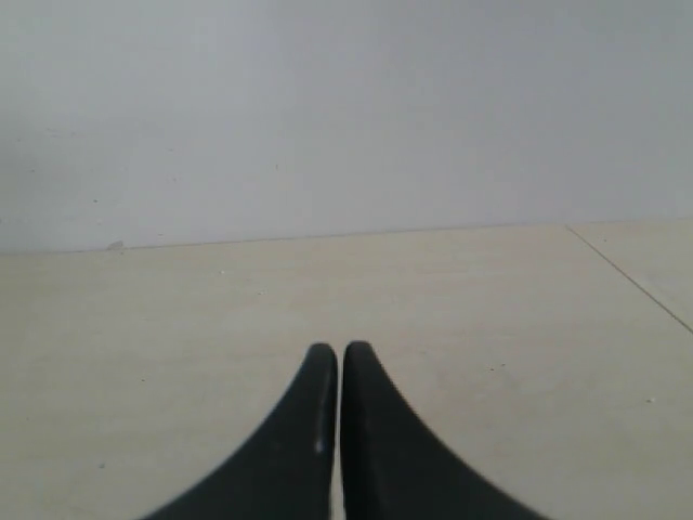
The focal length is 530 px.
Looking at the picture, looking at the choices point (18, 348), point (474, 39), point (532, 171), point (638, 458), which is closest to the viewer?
point (638, 458)

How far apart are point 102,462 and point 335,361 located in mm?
319

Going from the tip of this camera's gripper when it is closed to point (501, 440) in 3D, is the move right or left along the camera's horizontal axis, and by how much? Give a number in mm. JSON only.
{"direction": "right", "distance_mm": 107}

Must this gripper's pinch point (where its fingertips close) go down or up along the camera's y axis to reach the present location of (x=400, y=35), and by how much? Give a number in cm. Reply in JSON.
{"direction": "up", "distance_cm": 25.5}

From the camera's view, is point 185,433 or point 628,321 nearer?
point 185,433

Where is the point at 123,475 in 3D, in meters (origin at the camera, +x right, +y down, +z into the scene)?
(-0.142, 0.153, 0.347)

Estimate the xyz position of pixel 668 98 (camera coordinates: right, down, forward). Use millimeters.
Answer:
(380, -164, 633)

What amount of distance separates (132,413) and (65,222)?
1.163ft

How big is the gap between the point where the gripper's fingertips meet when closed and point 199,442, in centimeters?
29.1

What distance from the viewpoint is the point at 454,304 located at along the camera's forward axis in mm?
525

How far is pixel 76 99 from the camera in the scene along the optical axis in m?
0.605

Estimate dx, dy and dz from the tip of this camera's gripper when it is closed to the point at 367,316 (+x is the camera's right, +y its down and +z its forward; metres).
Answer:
(0.022, 0.044, 0.389)

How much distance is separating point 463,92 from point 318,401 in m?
0.582

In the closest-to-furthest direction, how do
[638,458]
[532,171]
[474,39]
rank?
[638,458] < [474,39] < [532,171]

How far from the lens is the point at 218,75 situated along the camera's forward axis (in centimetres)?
60.5

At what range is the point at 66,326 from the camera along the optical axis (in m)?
0.514

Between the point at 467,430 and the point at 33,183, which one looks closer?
the point at 467,430

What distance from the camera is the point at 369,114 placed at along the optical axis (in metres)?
0.630

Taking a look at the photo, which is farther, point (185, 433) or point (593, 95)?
point (593, 95)

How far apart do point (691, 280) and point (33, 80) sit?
736 mm

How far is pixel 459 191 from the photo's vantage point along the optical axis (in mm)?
675

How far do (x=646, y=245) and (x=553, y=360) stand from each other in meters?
0.285

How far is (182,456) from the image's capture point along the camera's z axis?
1.181 ft

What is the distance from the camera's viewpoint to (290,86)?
614mm

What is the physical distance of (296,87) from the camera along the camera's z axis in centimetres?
61.5

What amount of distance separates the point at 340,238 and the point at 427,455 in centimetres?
61.3

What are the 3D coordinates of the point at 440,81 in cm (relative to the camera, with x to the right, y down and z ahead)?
(10.9, -17.9, 61.4)
